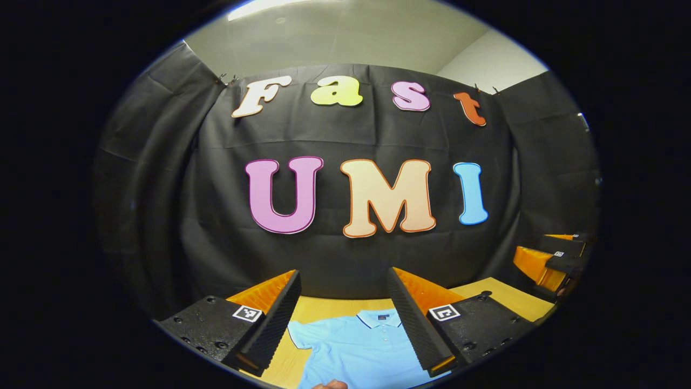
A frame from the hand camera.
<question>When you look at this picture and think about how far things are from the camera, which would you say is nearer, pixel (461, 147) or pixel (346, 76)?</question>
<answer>pixel (461, 147)</answer>
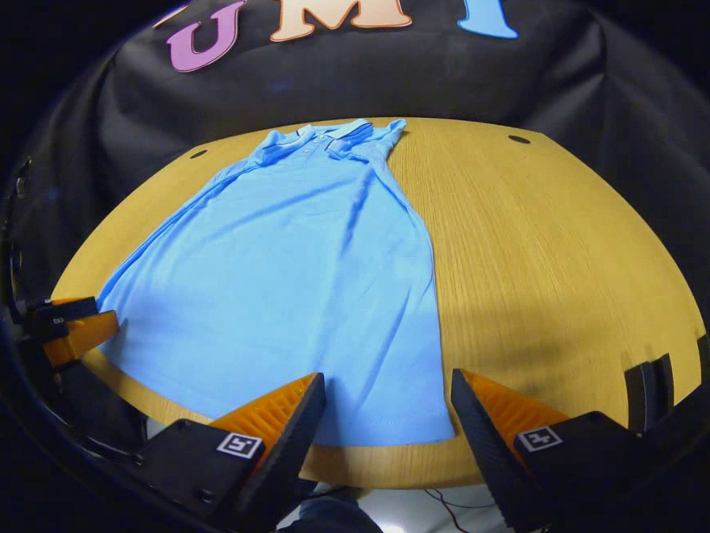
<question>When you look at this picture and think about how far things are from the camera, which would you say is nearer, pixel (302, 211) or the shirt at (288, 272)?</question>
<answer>the shirt at (288, 272)</answer>
